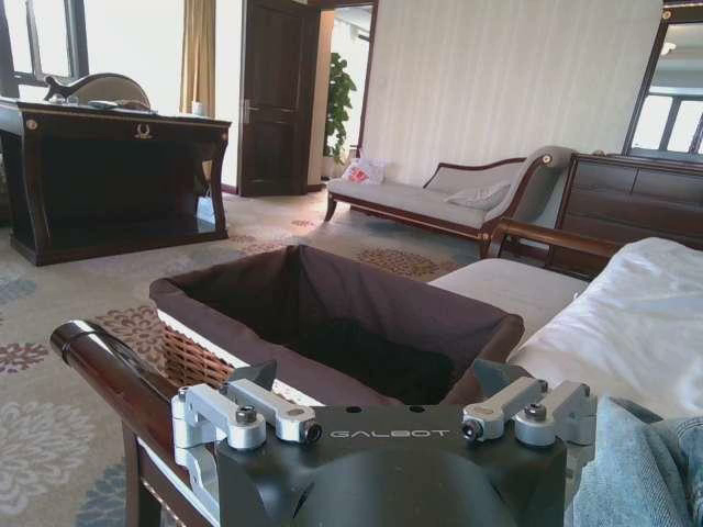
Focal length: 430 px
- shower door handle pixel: Shower door handle not visible
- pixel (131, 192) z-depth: 2.75 metres
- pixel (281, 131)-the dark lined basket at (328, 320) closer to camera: The dark lined basket at (328, 320)
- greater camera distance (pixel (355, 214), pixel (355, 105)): Pixel (355, 105)
